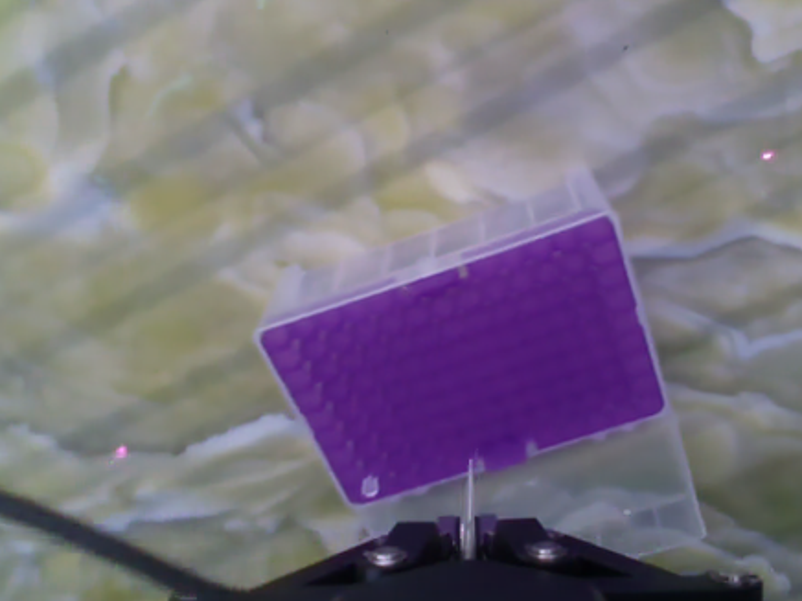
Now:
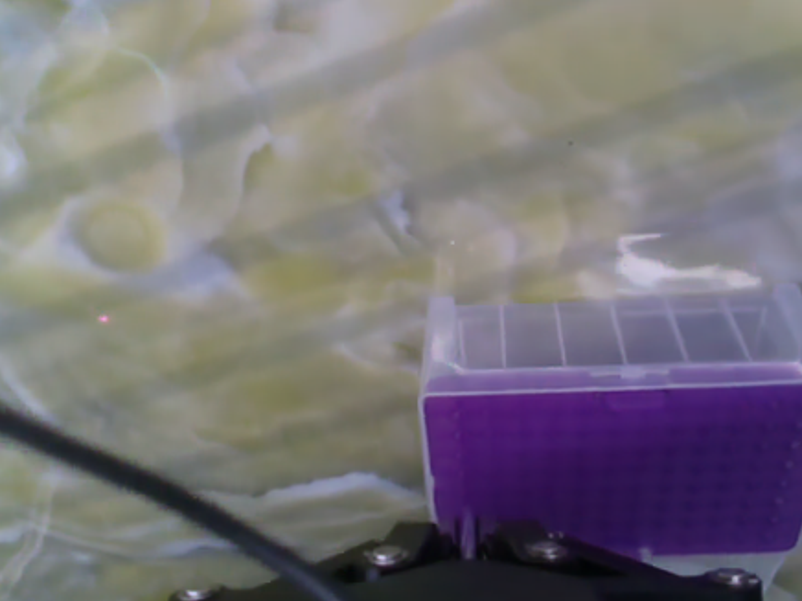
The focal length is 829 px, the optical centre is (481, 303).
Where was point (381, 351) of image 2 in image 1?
[265, 272]
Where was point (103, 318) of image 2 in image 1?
[8, 266]
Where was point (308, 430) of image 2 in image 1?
[213, 371]
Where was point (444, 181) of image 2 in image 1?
[285, 85]
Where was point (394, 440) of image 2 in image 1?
hidden
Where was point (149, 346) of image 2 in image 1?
[53, 292]
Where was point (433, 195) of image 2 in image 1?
[278, 101]
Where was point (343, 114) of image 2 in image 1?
[184, 29]
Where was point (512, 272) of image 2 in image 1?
[366, 173]
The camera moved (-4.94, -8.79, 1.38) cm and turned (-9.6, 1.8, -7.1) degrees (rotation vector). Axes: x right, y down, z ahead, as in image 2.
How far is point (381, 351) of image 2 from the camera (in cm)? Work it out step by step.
Match in image 1: (265, 272)
Lens distortion: small
Without the rotation = (265, 272) rotated by (9.6, -1.8, 7.1) degrees = (246, 101)
Shift in y = 101 - 351 = -250 px
Pixels from centre = 101 - 303 = -202 px
Depth = (focal length * move down - pixels from centre * move ahead) / shift = (829 * (-8.79) - (-202) * 1.38) / (-250) = (-7286.91 - (-278.76)) / (-250) = -7008.15 / (-250) = 28.0 cm
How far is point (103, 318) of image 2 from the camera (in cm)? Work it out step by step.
Match in image 1: (8, 266)
Lens distortion: small
Without the rotation = (8, 266) rotated by (9.6, -1.8, 7.1) degrees = (-24, 59)
Shift in y = 59 - 318 = -259 px
Pixels from centre = 59 - 303 = -244 px
Depth = (focal length * move down - pixels from centre * move ahead) / shift = (829 * (-8.79) - (-244) * 1.38) / (-259) = (-7286.91 - (-336.72)) / (-259) = -6950.19 / (-259) = 26.8 cm
